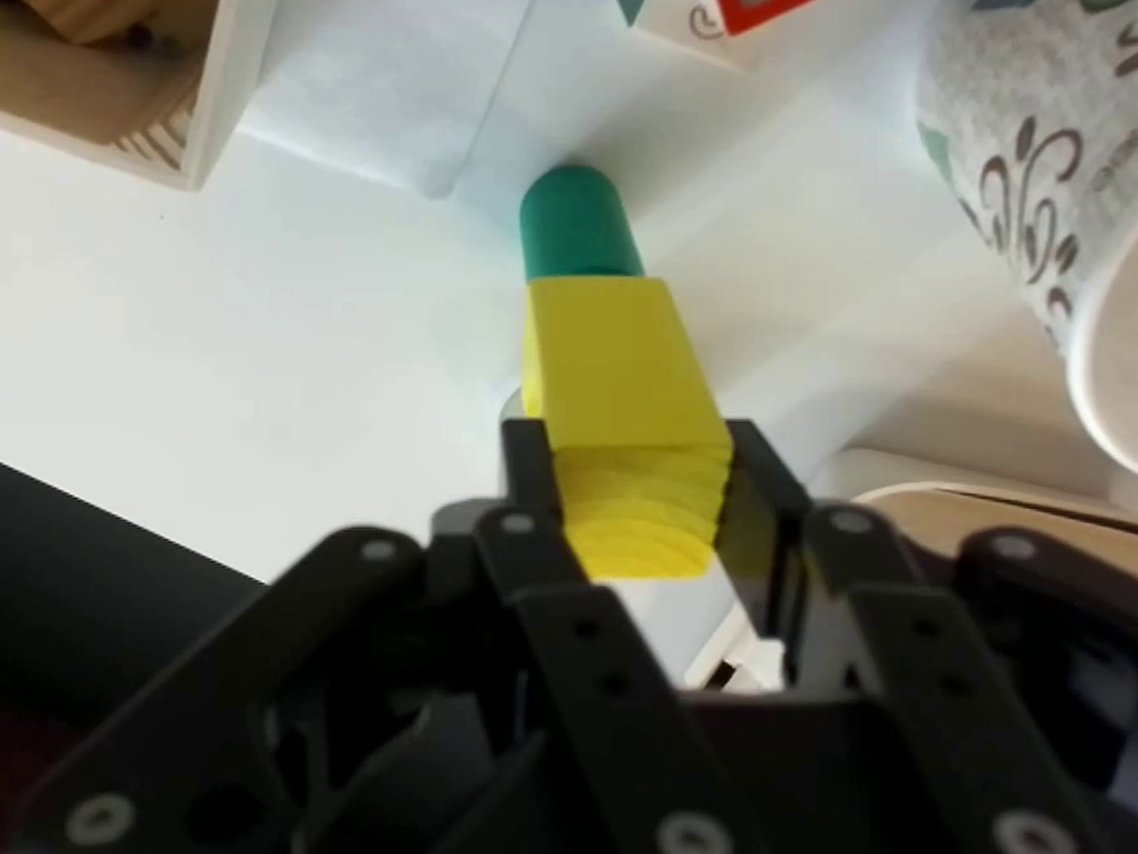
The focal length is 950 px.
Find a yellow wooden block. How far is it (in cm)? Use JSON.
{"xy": [614, 385], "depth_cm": 16.7}
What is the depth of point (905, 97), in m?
0.245
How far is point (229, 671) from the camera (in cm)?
9.7
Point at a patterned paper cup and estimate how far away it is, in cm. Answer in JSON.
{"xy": [1096, 69], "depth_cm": 16.9}
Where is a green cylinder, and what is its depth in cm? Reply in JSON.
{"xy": [574, 219], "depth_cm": 23.1}
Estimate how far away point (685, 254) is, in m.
0.273
